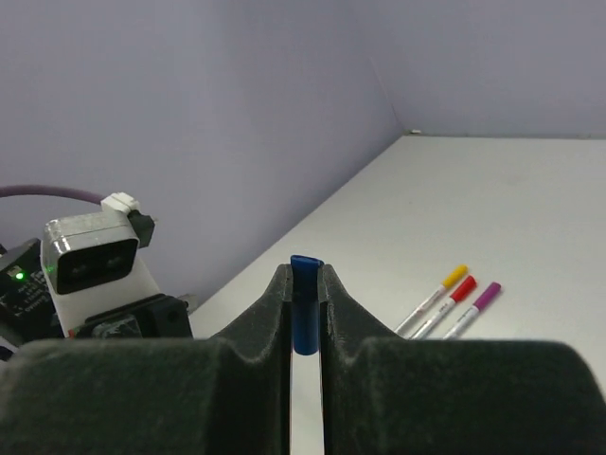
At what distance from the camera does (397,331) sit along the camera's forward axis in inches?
18.41

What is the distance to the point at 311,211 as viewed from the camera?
90.4 centimetres

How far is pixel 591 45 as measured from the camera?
1.710 ft

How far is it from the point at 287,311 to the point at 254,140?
73.6 centimetres

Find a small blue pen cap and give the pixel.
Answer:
(305, 305)

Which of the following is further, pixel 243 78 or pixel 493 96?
pixel 243 78

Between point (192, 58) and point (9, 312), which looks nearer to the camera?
point (9, 312)

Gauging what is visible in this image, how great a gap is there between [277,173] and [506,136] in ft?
1.56

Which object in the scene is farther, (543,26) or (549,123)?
(549,123)

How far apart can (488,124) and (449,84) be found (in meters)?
0.11

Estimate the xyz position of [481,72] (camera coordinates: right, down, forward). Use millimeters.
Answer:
(320, -297, 684)

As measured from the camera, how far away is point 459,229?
56.6 centimetres

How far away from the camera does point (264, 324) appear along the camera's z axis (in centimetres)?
8.6

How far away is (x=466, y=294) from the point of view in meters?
0.47

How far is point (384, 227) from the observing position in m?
0.67

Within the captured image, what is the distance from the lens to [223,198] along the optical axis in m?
0.79

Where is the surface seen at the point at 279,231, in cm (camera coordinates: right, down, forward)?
(-6.9, -0.2, 87.6)

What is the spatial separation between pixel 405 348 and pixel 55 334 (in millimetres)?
295
